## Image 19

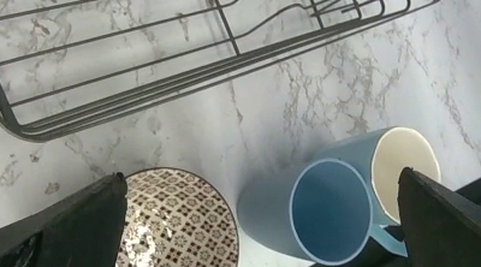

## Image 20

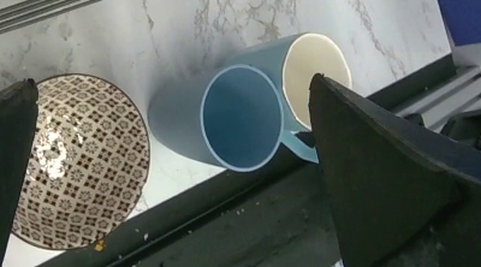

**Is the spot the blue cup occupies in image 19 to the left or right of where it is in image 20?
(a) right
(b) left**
(a)

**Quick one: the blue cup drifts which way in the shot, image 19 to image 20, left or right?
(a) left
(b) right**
(a)

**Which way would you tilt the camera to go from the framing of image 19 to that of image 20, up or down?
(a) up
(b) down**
(b)

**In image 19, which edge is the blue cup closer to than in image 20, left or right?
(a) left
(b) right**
(b)

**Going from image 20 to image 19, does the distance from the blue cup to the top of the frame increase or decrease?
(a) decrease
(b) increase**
(b)

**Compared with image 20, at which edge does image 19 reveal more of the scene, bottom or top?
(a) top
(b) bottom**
(a)

